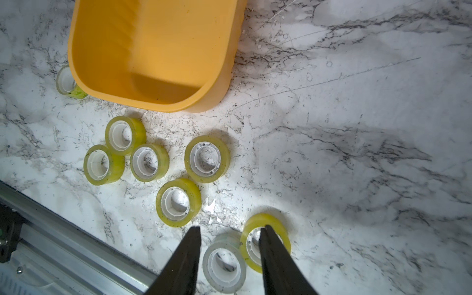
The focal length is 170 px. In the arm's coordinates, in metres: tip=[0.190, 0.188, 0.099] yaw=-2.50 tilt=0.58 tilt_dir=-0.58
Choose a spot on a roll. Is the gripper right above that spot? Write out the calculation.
Roll: pixel (100, 158)
Going straight down, the gripper lands at: (249, 200)
Offset right in the image ~ -0.203 m
Offset up in the image ~ 0.043 m
Image right, in the arm's axes = (cos(yaw), sin(yaw)) = (cos(-2.50), sin(-2.50)) = (-0.801, -0.598)
Image up, in the arm's axes = (-sin(yaw), cos(yaw)) = (0.598, -0.801)
Move = offset right * image right + offset up * image up = -0.203 * (-0.801, -0.598) + 0.043 * (0.598, -0.801) = (0.188, 0.087) m
Goal = tip + move = (0.190, 0.188) + (0.188, 0.087) = (0.378, 0.275) m
Length of the move = sqrt(0.188**2 + 0.087**2) = 0.207 m
Lined up (within 0.02 m)? 0.207 >= 0.02, so no
